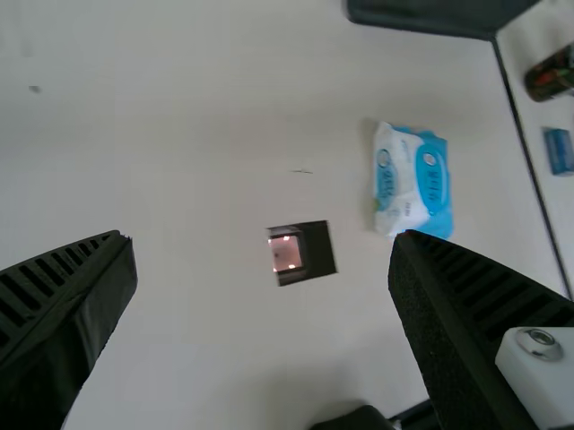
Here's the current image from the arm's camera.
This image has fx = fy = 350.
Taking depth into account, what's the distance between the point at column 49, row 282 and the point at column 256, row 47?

approx 0.364 m

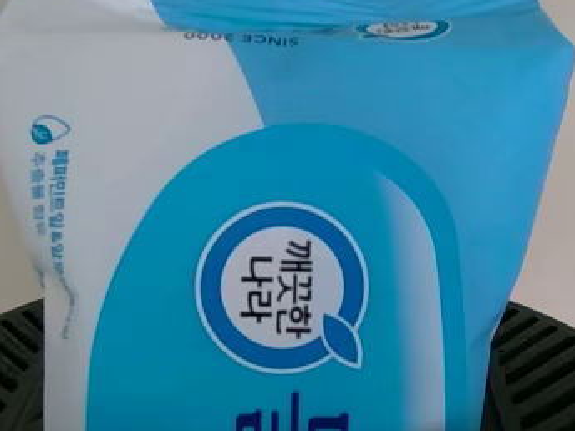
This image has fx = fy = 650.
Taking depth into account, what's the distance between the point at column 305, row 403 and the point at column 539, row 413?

approx 0.032 m

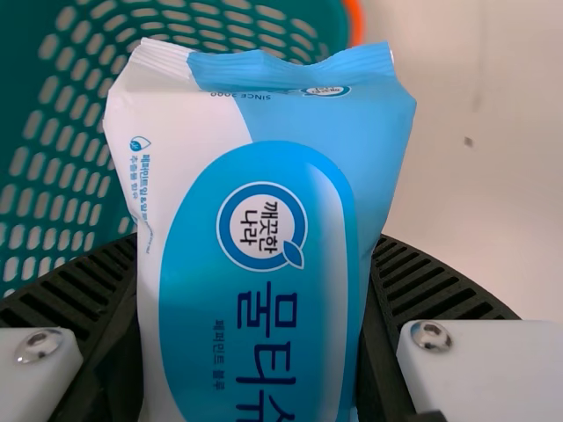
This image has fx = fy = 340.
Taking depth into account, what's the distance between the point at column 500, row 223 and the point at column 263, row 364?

approx 0.274 m

